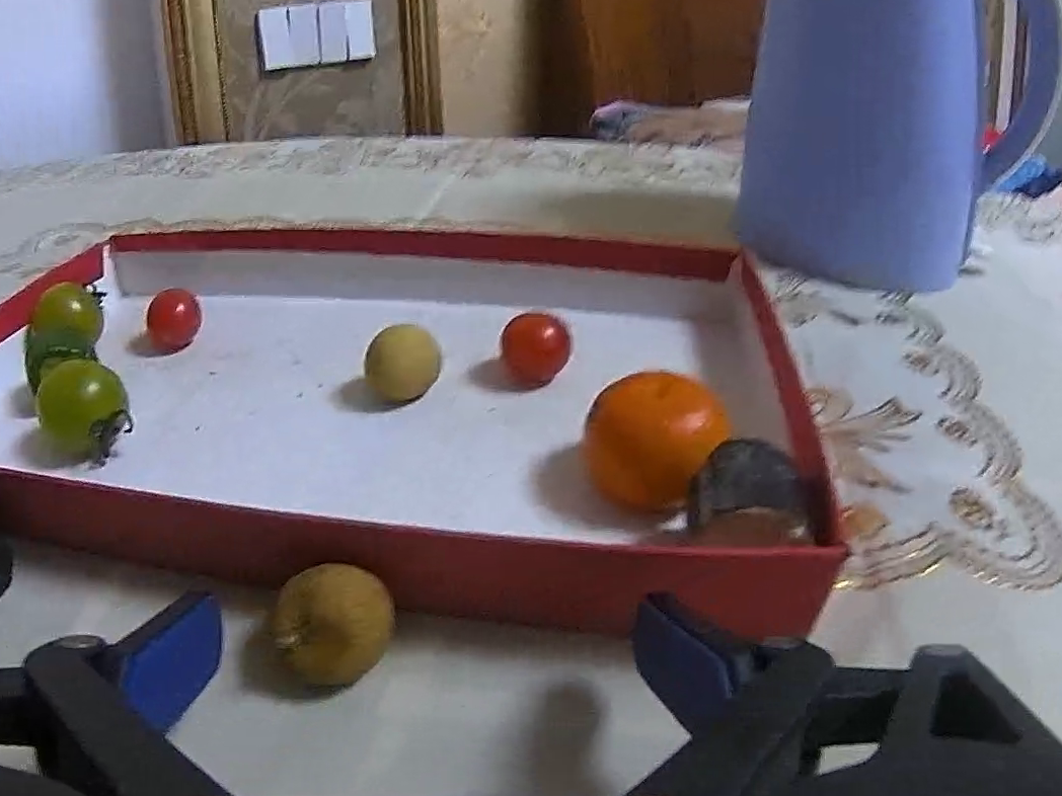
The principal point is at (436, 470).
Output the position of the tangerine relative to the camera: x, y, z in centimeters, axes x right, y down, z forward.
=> (6.4, 0.7, 20.4)
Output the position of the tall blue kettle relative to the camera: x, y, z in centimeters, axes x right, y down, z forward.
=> (23.3, -17.5, 31.6)
